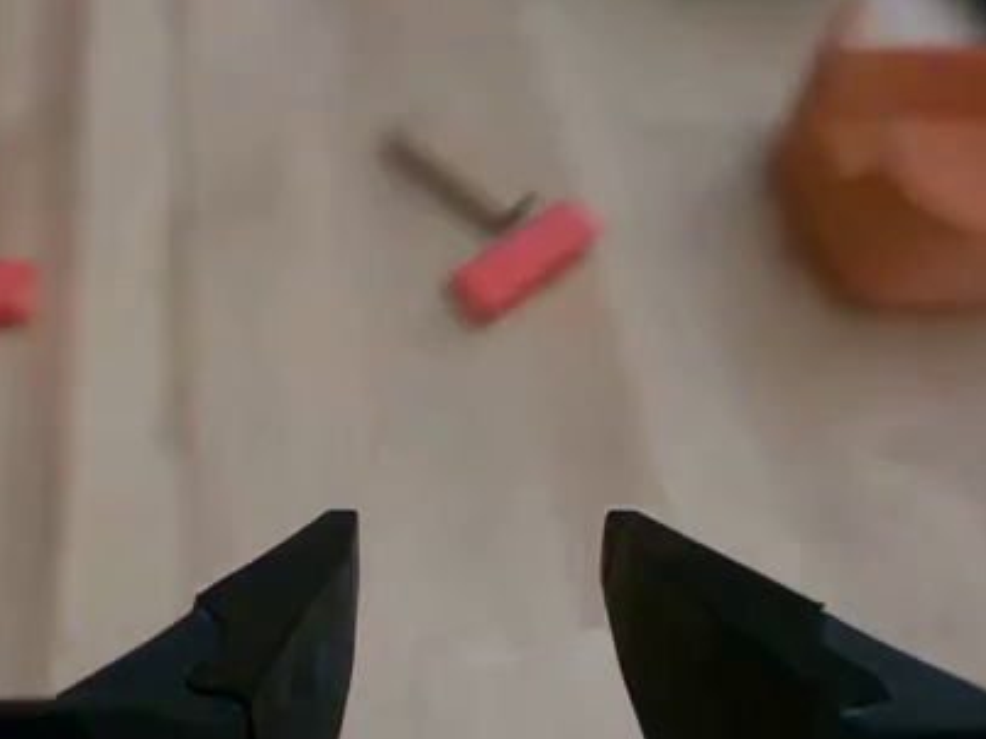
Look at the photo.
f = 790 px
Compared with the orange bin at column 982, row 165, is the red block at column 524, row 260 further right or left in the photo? Left.
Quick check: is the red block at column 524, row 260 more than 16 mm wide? Yes.
